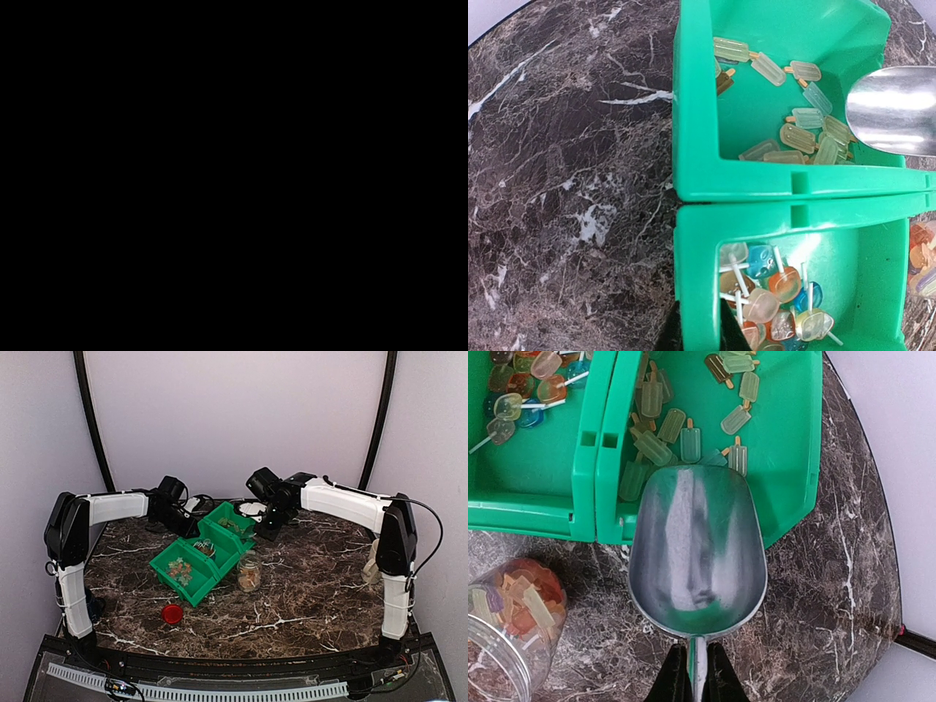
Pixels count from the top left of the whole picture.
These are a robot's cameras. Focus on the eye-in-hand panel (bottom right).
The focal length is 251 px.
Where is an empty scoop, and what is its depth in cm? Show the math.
Location: (696, 549)
Edge pixels: (628, 583), (766, 583)
Size in pixels = 766 - 628 = 138 px
Real size ~ 5.6 cm
Distance = focal length * real size / size in pixels = 251 * 5.6 / 138 = 10.2 cm
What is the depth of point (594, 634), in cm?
20.2
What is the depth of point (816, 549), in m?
0.278
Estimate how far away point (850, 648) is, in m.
0.330
